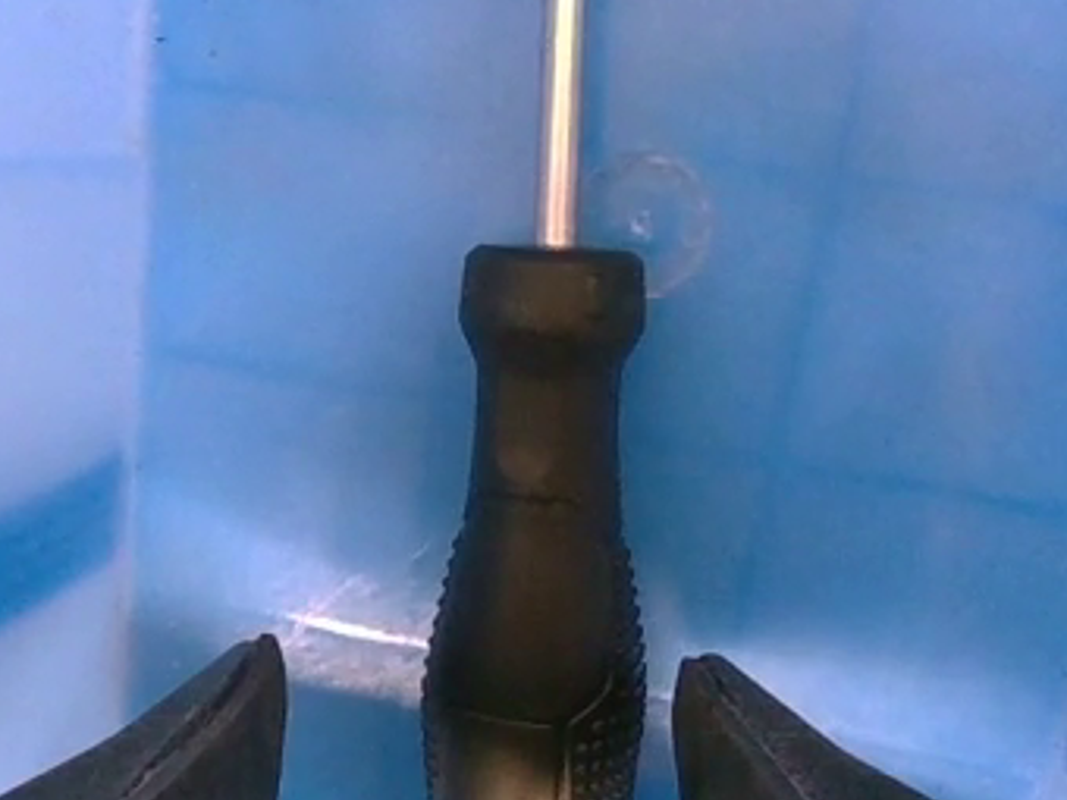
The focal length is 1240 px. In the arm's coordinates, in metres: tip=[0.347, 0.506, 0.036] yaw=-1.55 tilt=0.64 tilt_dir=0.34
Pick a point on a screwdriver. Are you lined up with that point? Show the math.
Screwdriver: at (535, 647)
Spot straight below the gripper: (475, 677)
Error right in the picture ≈ 0.009 m
Error up in the picture ≈ 0.008 m
Picture right, in the arm's axes = (cos(yaw), sin(yaw)) = (cos(-1.55), sin(-1.55)) = (0.021, -1.000)
Picture up, in the arm's axes = (-sin(yaw), cos(yaw)) = (1.000, 0.021)
Move = error right × picture right + error up × picture up = 0.009 × (0.021, -1.000) + 0.008 × (1.000, 0.021) = (0.008, -0.009) m
Goal = tip + move = (0.347, 0.506) + (0.008, -0.009) = (0.355, 0.497) m
Distance to move = √(0.008² + (-0.009)²) = 0.012 m
Lined up (within 0.02 m)? 0.012 < 0.02, so yes
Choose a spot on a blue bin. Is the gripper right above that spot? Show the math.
Blue bin: at (158, 117)
Spot straight below the gripper: (475, 677)
Error right in the picture ≈ -0.045 m
Error up in the picture ≈ 0.066 m
Picture right, in the arm's axes = (cos(yaw), sin(yaw)) = (cos(-1.55), sin(-1.55)) = (0.021, -1.000)
Picture up, in the arm's axes = (-sin(yaw), cos(yaw)) = (1.000, 0.021)
Move = error right × picture right + error up × picture up = -0.045 × (0.021, -1.000) + 0.066 × (1.000, 0.021) = (0.065, 0.046) m
Goal = tip + move = (0.347, 0.506) + (0.065, 0.046) = (0.412, 0.552) m
Distance to move = √(0.065² + 0.046²) = 0.080 m
Lined up (within 0.02 m)? 0.080 ≥ 0.02, so no
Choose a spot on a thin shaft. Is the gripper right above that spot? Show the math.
Thin shaft: at (569, 98)
Spot straight below the gripper: (475, 677)
Error right in the picture ≈ 0.008 m
Error up in the picture ≈ 0.067 m
Picture right, in the arm's axes = (cos(yaw), sin(yaw)) = (cos(-1.55), sin(-1.55)) = (0.021, -1.000)
Picture up, in the arm's axes = (-sin(yaw), cos(yaw)) = (1.000, 0.021)
Move = error right × picture right + error up × picture up = 0.008 × (0.021, -1.000) + 0.067 × (1.000, 0.021) = (0.067, -0.007) m
Goal = tip + move = (0.347, 0.506) + (0.067, -0.007) = (0.414, 0.499) m
Distance to move = √(0.067² + (-0.007)²) = 0.067 m
Lined up (within 0.02 m)? 0.067 ≥ 0.02, so no
